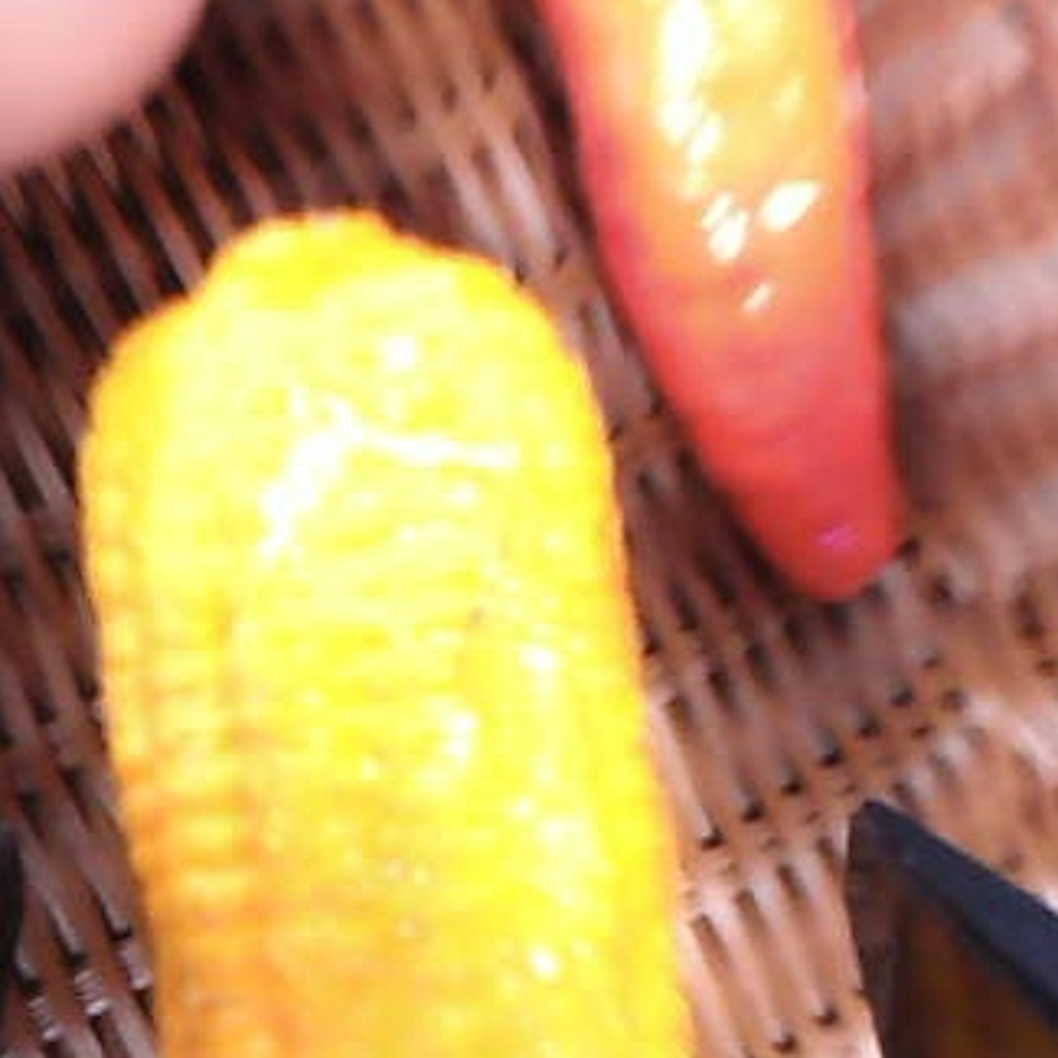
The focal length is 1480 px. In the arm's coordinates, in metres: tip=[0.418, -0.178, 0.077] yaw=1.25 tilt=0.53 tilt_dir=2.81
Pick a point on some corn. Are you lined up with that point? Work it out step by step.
Corn: at (383, 791)
Spot straight below the gripper: (451, 851)
Error right in the image ≈ -0.006 m
Error up in the image ≈ 0.005 m
Image right, in the arm's axes = (cos(yaw), sin(yaw)) = (cos(1.25), sin(1.25)) = (0.315, 0.949)
Image up, in the arm's axes = (-sin(yaw), cos(yaw)) = (-0.949, 0.315)
Move = error right × image right + error up × image up = -0.006 × (0.315, 0.949) + 0.005 × (-0.949, 0.315) = (-0.007, -0.004) m
Target = tip + move = (0.418, -0.178) + (-0.007, -0.004) = (0.411, -0.182) m
Length of the move = √((-0.007)² + (-0.004)²) = 0.008 m
Lined up (within 0.02 m)? 0.008 < 0.02, so yes
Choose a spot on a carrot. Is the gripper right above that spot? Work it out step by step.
Carrot: at (713, 102)
Spot straight below the gripper: (451, 851)
Error right in the image ≈ 0.025 m
Error up in the image ≈ 0.070 m
Image right, in the arm's axes = (cos(yaw), sin(yaw)) = (cos(1.25), sin(1.25)) = (0.315, 0.949)
Image up, in the arm's axes = (-sin(yaw), cos(yaw)) = (-0.949, 0.315)
Move = error right × image right + error up × image up = 0.025 × (0.315, 0.949) + 0.070 × (-0.949, 0.315) = (-0.059, 0.046) m
Target = tip + move = (0.418, -0.178) + (-0.059, 0.046) = (0.359, -0.132) m
Length of the move = √((-0.059)² + 0.046²) = 0.075 m
Lined up (within 0.02 m)? 0.075 ≥ 0.02, so no
